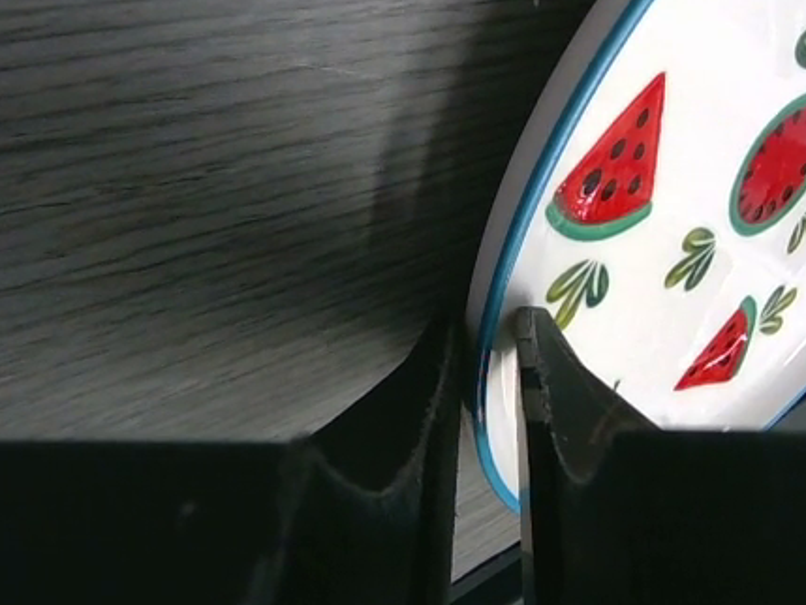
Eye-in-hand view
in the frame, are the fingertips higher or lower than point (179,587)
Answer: higher
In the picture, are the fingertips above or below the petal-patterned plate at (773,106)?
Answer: below
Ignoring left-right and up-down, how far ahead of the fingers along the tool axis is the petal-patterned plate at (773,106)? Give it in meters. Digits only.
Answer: 0.043
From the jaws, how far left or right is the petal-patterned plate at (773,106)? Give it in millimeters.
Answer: right: 63
